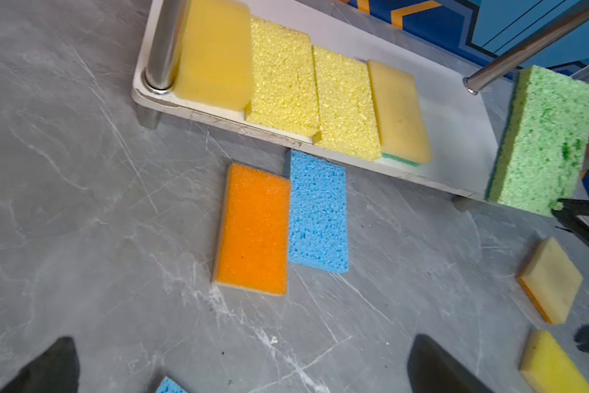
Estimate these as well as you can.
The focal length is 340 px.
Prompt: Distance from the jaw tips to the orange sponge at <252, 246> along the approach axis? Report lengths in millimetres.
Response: 196 millimetres

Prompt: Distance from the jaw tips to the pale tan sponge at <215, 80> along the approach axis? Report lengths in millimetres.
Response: 237 millimetres

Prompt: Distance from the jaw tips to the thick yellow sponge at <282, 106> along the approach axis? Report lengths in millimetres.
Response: 257 millimetres

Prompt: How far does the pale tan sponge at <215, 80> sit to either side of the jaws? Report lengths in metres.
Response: 0.023 metres to the left

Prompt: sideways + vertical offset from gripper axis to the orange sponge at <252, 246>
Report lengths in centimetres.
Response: 1.0 centimetres to the right; 12.6 centimetres down

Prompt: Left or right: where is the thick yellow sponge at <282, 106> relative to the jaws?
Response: right

